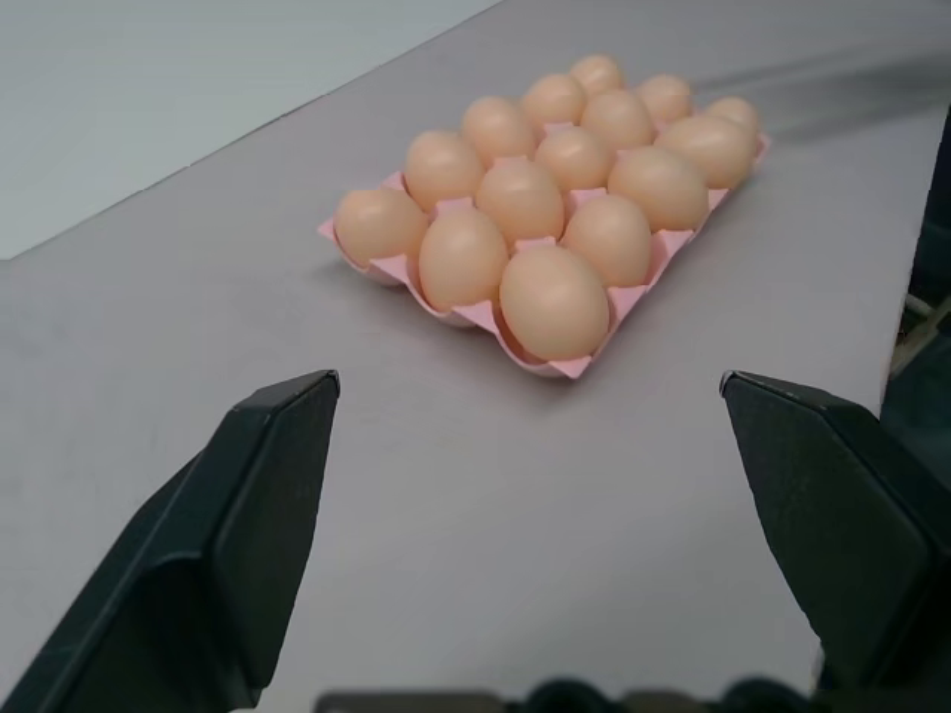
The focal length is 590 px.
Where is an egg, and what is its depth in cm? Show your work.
Pixel: (553, 297)
Edge pixels: (503, 313), (605, 292)
Size in pixels = √((605 - 503)² + (313 - 292)²) = 104 px
Physical size ≈ 3.9 cm
Distance from the camera = focal length × physical size / size in pixels = 590 × 3.9 / 104 = 22.1 cm
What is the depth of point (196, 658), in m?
0.062
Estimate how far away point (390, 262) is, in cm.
23.6
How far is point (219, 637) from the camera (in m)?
0.063
